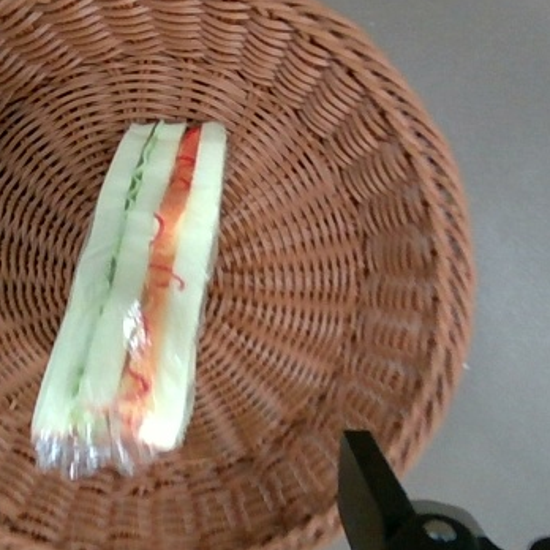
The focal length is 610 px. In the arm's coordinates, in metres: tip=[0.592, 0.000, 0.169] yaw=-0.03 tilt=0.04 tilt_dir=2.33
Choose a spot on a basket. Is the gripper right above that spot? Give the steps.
Basket: at (332, 173)
Where the gripper would land: (178, 376)
Offset right in the image: about 0.070 m
Offset up in the image: about 0.068 m
Image right, in the arm's axes = (cos(yaw), sin(yaw)) = (cos(-0.03), sin(-0.03)) = (1.000, -0.030)
Image up, in the arm's axes = (-sin(yaw), cos(yaw)) = (0.030, 1.000)
Move = offset right * image right + offset up * image up = 0.070 * (1.000, -0.030) + 0.068 * (0.030, 1.000) = (0.072, 0.066) m
New position = tip + move = (0.592, 0.000) + (0.072, 0.066) = (0.664, 0.066) m
Length of the move = sqrt(0.072^2 + 0.066^2) = 0.098 m
Lined up (within 0.02 m)? 0.098 >= 0.02, so no
